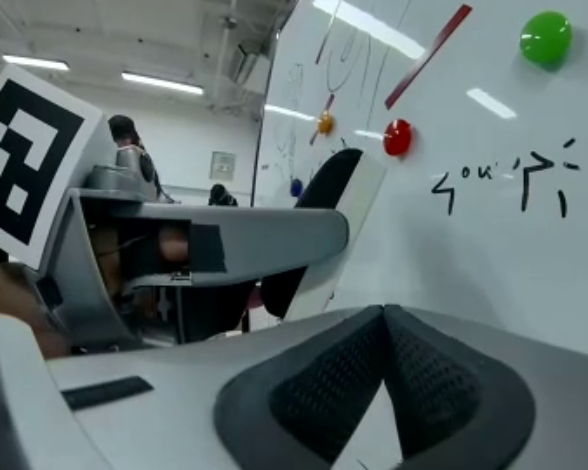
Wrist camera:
Q: How far back from the lens is pixel (x=329, y=101)? Roughly is fine.
A: 308 millimetres
Q: Need depth of the eraser @ (x=333, y=178) from the camera. Roughly is fine.
A: 153 millimetres
Q: For this image, determine the depth of pixel (x=230, y=105). Roughly is fine.
A: 4625 millimetres
Q: Would you say pixel (x=251, y=86) or pixel (x=314, y=267) is farther from the camera?
A: Pixel (x=251, y=86)
Q: Tell me the distance between the camera and pixel (x=315, y=258). Roughly is fine.
A: 132 millimetres
